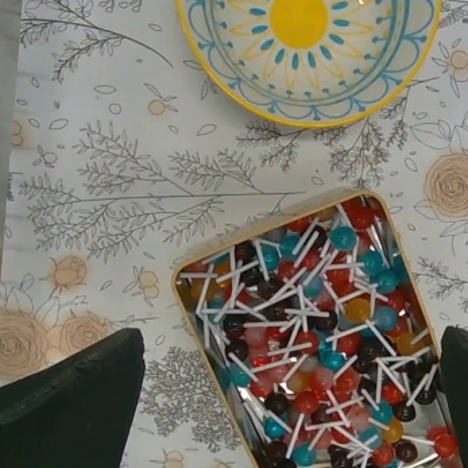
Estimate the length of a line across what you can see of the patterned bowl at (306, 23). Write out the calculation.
Real span ≈ 11.4 cm
Opposite edges: (186, 34), (433, 34)
Span in the image = 433 - 186 = 247 px
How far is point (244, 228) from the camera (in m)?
0.310
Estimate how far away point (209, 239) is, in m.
0.309
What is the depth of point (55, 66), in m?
0.282
